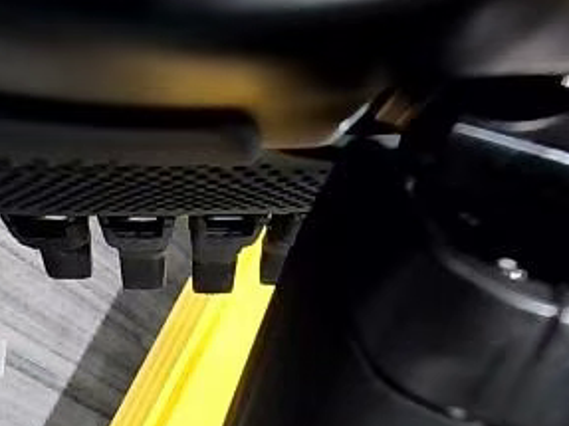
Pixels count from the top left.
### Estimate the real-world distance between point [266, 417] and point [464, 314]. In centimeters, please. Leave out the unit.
2.8

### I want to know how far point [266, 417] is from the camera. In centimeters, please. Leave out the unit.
7.5

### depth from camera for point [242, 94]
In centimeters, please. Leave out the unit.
5.7

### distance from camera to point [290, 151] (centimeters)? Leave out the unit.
8.2

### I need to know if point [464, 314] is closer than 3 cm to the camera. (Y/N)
N.

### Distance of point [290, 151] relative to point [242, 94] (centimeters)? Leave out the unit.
2.5

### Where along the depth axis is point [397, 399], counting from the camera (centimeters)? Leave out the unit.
6.6

